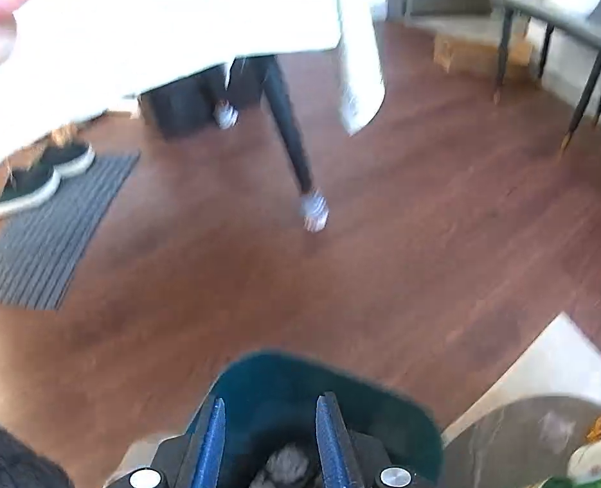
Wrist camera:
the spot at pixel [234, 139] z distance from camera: 112.7 cm
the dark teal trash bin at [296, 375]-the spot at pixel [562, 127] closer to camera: The dark teal trash bin at [296, 375]
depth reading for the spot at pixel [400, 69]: 144.5 cm
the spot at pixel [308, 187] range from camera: 78.4 cm
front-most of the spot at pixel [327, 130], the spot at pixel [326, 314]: The spot at pixel [326, 314]
